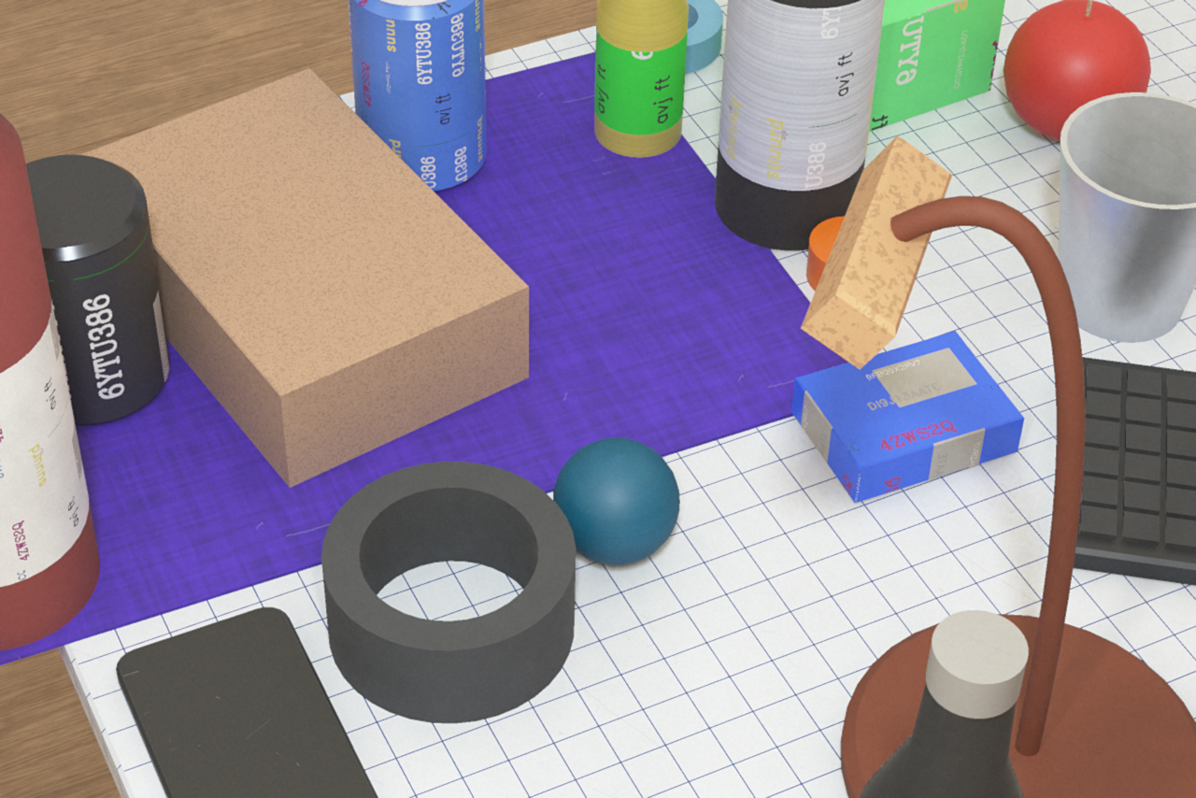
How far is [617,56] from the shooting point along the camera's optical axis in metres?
1.24

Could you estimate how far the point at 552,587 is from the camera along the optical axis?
1.00m

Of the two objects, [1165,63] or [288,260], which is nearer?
[288,260]

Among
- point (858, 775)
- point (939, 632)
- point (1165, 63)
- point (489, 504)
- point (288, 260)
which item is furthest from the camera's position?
point (1165, 63)

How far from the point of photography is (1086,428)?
1.12m

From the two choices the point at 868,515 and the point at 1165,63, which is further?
the point at 1165,63

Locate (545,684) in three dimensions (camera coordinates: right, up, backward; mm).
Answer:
(-23, -122, -1026)

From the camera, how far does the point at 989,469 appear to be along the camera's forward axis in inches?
44.35

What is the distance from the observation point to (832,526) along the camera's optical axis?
1098 mm

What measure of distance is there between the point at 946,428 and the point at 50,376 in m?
0.41

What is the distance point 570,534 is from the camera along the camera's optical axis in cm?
102.7

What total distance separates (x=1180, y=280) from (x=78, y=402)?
20.78 inches

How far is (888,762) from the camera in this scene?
31.75 inches

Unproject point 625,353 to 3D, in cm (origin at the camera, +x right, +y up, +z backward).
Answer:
(1.3, 2.2, -117.5)

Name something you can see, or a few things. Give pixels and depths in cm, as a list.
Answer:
- cup (1120, 236): 113.5 cm

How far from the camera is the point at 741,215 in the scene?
4.034ft

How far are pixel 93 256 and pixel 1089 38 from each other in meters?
0.53

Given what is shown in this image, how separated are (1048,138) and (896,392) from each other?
252 millimetres
